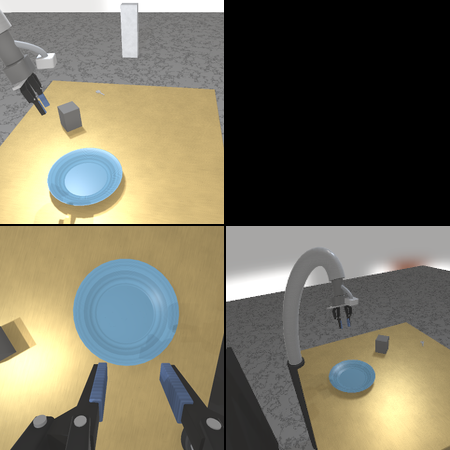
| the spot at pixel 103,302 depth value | 32.3 cm |
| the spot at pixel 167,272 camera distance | 33.9 cm |
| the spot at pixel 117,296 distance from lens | 32.6 cm |
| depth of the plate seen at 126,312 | 32.7 cm |
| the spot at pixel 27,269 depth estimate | 31.5 cm |
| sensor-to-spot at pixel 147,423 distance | 33.2 cm |
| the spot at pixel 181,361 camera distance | 34.0 cm |
